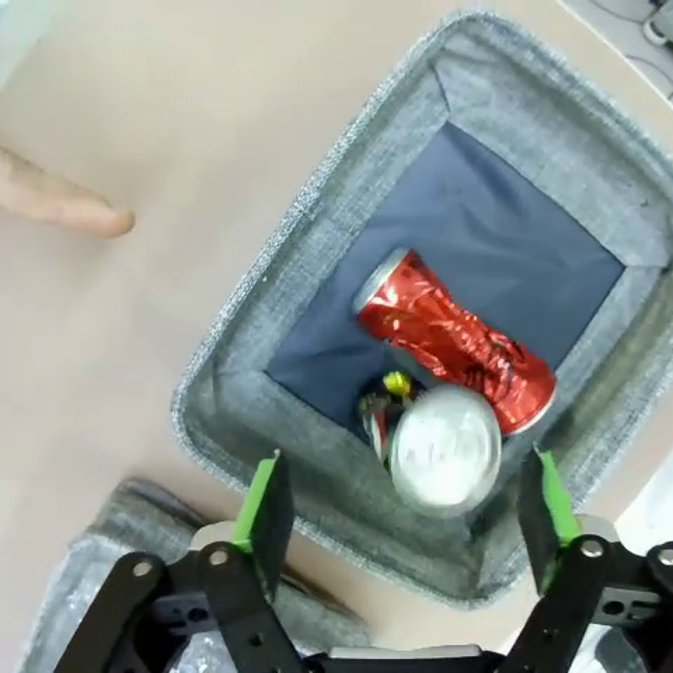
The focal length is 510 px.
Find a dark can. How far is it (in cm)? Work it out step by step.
Pixel: (433, 443)
Edge pixels: (385, 466), (490, 408)
Size in pixels = √((490 - 385)² + (466 - 408)²) = 120 px
True size ≈ 5.3 cm
Depth = focal length × true size / size in pixels = 510 × 5.3 / 120 = 22.5 cm
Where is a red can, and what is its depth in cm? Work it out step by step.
Pixel: (454, 342)
Edge pixels: (376, 280), (539, 417)
Size in pixels = √((539 - 376)² + (417 - 280)²) = 213 px
True size ≈ 12.4 cm
Depth = focal length × true size / size in pixels = 510 × 12.4 / 213 = 29.7 cm
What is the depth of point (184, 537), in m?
0.294
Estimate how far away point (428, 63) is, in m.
0.265
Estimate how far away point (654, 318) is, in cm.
30.2
